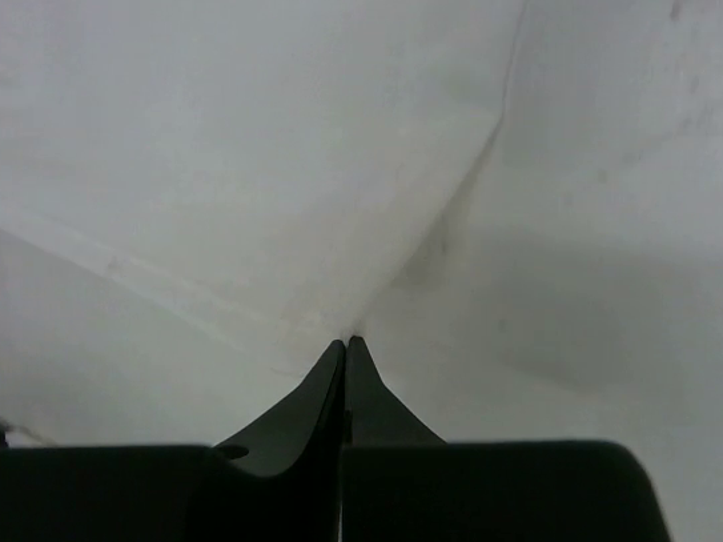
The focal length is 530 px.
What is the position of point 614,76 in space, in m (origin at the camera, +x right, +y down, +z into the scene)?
(0.075, -0.058, 0.155)

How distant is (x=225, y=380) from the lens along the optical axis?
25.5 centimetres

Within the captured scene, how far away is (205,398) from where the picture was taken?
10.45 inches

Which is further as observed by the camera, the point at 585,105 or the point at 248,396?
the point at 248,396

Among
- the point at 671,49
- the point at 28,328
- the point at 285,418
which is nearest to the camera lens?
the point at 285,418

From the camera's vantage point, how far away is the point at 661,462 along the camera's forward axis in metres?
0.162

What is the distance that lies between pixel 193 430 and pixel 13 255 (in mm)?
181

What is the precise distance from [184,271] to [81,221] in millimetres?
84

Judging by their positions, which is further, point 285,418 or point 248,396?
point 248,396

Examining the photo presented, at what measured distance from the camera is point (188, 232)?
0.253 metres

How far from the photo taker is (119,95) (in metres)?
0.264

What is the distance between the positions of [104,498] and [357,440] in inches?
1.97

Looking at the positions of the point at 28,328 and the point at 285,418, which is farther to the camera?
the point at 28,328

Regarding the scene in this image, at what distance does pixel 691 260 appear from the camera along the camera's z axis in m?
0.151

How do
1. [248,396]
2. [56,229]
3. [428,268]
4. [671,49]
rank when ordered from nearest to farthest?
[671,49] < [428,268] < [248,396] < [56,229]

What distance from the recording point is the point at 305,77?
0.680ft

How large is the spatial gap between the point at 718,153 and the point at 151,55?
235 millimetres

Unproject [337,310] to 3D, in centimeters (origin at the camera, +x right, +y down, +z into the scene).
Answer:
(-1.0, 1.6, 21.6)

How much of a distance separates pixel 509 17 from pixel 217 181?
13.9 cm

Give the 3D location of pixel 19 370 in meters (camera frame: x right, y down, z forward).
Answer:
(-0.240, 0.070, 0.363)

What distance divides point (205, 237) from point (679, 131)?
7.61 inches

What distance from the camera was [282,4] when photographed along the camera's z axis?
0.688 ft

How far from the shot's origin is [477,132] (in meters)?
0.177
